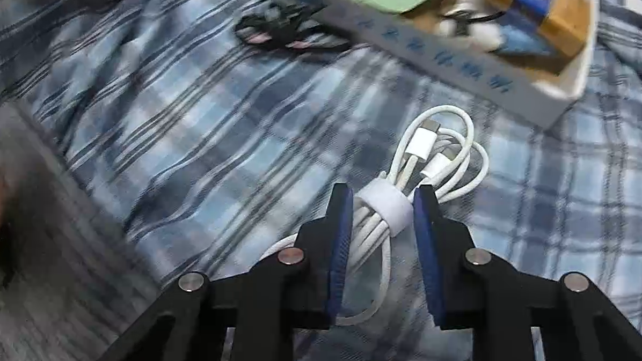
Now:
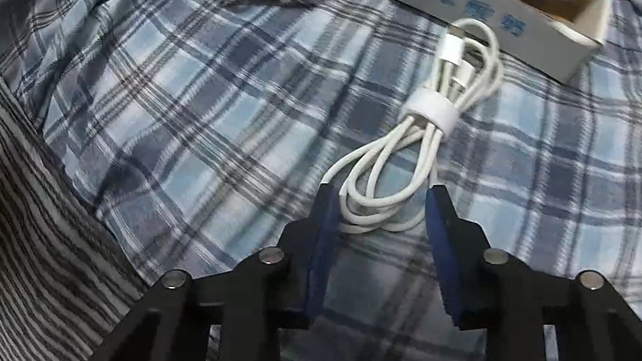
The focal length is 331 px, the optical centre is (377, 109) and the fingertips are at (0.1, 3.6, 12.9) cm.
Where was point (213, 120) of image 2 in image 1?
[240, 160]
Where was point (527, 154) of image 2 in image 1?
[512, 193]
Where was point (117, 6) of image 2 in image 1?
[145, 46]
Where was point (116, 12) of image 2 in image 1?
[144, 51]
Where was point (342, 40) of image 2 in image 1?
[354, 95]
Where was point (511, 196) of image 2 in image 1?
[497, 229]
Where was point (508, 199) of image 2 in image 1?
[493, 232]
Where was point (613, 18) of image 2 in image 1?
[595, 69]
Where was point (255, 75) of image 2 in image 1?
[278, 123]
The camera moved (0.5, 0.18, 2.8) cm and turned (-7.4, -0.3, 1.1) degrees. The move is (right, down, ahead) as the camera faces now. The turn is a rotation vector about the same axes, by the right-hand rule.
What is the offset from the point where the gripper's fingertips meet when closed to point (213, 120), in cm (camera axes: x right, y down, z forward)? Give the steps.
In image 1: (240, 160)
Lens distortion: too large to triangulate
Depth by eye: about 15.0 cm
Right of the camera: about -8.1 cm
Down from the camera: about 0.6 cm
From the fingertips = (right, down, depth) - fingertips = (-8.1, 0.6, 15.0) - (0.1, 3.6, 12.9) = (-8.2, -3.0, 2.1) cm
Would closing now pinch that exact spot? no
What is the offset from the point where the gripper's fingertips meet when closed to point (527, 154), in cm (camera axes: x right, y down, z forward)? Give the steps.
In image 1: (512, 193)
Lens distortion: noticeable, but triangulation still works here
Corrected for the turn = (512, 193) rotated by (7.4, 0.3, -1.1) degrees = (512, 146)
Parallax in x = 512 - 527 = -15 px
Pixels from centre = 512 - 377 = 135 px
Depth = (focal length * move right - pixels from centre * move ahead) / parallax = (331 * 0.5 - 135 * 2.8) / (-15) = (165.5 - 378) / (-15) = -212.5 / (-15) = 14.2 cm
Right of the camera: about 7.0 cm
Down from the camera: about 2.1 cm
From the fingertips = (right, down, depth) - fingertips = (7.0, 2.1, 14.2) - (0.1, 3.6, 12.9) = (6.9, -1.5, 1.3) cm
Would closing now pinch that exact spot? no
